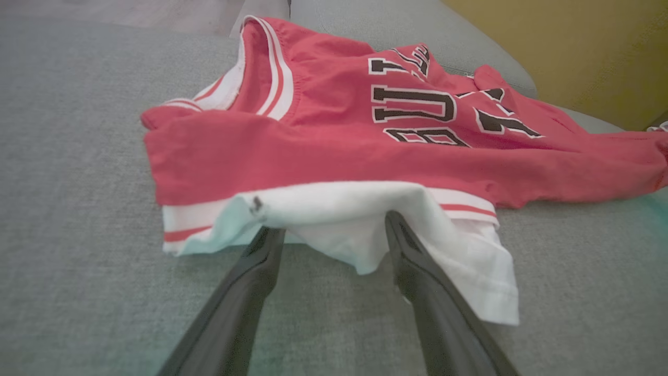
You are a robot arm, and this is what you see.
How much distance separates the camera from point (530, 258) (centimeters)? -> ~14.7 centimeters.
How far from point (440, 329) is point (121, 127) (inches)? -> ~6.9 inches.
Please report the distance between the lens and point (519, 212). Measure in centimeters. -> ~17.1 centimeters.
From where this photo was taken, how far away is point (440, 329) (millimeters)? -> ~62 millimeters.
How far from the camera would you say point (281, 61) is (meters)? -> ~0.190 meters.
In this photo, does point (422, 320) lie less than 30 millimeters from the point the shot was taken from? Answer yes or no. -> No.
